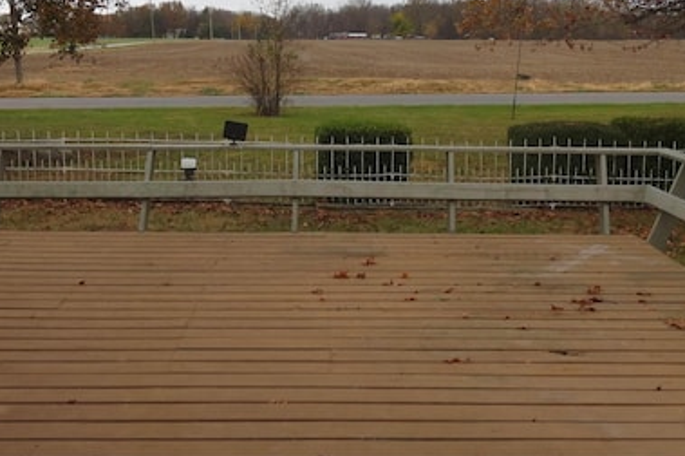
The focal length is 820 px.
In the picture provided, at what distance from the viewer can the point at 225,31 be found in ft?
219

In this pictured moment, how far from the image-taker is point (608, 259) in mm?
6362

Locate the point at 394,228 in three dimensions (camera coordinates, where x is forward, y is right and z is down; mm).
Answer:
(9480, 596, 3)

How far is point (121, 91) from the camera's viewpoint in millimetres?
30261

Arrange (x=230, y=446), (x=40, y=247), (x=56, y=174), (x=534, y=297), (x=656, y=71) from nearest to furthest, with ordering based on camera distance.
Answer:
(x=230, y=446) < (x=534, y=297) < (x=40, y=247) < (x=56, y=174) < (x=656, y=71)

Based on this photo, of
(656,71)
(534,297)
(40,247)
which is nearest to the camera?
(534,297)

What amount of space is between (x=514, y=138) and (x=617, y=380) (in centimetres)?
772

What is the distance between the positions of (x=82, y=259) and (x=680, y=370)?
414cm

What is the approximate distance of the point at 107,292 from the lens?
17.4ft

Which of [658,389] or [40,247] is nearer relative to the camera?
[658,389]

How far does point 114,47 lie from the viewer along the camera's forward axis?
207 ft

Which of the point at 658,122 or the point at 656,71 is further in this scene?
the point at 656,71

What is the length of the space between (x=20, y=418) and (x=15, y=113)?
20116 millimetres

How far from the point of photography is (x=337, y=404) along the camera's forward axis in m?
3.63

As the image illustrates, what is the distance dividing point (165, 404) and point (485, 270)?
300 cm

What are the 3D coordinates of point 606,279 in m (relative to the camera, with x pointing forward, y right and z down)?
(5.80, 1.82, 0.35)

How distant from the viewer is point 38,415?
11.5 ft

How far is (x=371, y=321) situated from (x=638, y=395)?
1.53 m

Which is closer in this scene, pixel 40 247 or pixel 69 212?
pixel 40 247

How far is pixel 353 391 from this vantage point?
12.4 ft

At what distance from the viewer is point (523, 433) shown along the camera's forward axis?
340 cm

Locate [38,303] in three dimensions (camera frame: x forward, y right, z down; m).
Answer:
(5.04, -1.86, 0.46)

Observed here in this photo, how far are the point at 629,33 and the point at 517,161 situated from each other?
102 inches
